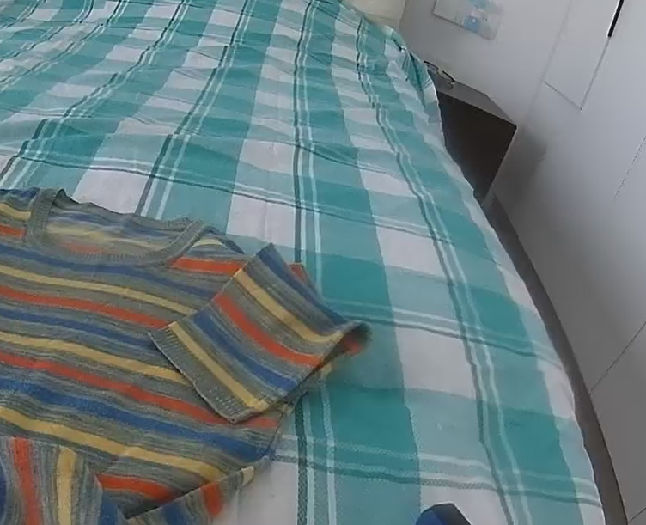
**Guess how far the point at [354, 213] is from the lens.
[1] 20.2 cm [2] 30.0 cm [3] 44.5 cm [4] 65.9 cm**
[4] 65.9 cm

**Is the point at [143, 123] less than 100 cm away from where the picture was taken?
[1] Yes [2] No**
[1] Yes

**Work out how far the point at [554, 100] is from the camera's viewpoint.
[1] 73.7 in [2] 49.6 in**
[1] 73.7 in

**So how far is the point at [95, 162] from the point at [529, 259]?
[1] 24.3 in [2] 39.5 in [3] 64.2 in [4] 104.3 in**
[3] 64.2 in

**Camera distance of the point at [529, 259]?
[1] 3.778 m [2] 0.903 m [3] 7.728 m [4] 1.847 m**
[4] 1.847 m

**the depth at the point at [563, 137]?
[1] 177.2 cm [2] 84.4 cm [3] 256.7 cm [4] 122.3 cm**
[1] 177.2 cm

